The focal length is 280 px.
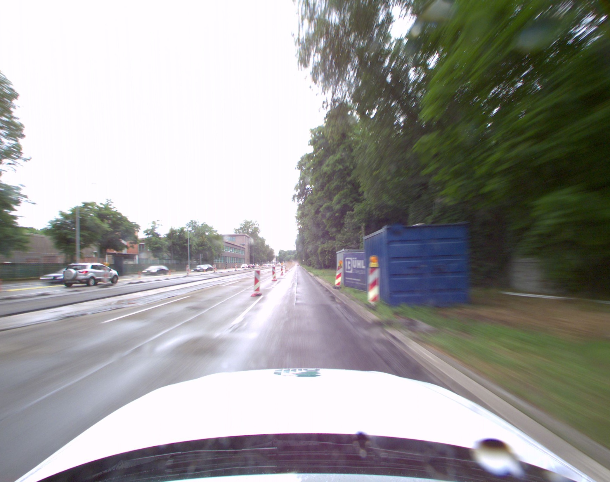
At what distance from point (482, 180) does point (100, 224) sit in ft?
130

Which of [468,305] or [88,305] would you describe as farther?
[88,305]

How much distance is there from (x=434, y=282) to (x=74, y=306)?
12541mm

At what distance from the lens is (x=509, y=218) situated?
11.0 metres

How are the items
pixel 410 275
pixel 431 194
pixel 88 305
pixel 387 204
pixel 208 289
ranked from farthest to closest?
pixel 387 204, pixel 208 289, pixel 431 194, pixel 88 305, pixel 410 275

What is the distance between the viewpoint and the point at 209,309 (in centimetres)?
938

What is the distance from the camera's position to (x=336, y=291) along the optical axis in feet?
45.0

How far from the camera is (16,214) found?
2585cm

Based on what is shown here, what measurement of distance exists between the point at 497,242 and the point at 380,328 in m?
8.34

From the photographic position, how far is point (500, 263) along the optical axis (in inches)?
455

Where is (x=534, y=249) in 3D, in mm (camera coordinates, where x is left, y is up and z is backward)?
(-6647, -263, -8569)

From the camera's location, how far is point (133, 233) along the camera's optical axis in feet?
134

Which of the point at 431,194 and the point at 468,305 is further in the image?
the point at 431,194

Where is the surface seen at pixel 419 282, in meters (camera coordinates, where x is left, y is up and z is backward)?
(-3.31, -1.22, -8.32)

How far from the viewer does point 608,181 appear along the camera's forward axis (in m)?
7.31

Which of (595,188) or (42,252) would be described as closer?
(595,188)

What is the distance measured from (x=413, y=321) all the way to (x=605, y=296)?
5.00 meters

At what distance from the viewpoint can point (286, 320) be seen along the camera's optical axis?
7.36m

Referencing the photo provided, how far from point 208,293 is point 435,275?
1064 centimetres

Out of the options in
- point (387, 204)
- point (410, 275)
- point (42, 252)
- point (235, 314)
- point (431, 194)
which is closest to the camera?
point (410, 275)

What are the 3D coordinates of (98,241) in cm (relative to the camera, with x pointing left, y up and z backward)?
(2987, -6, -3975)

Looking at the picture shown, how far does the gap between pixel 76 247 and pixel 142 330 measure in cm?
3110

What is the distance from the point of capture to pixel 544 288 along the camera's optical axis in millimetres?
9644
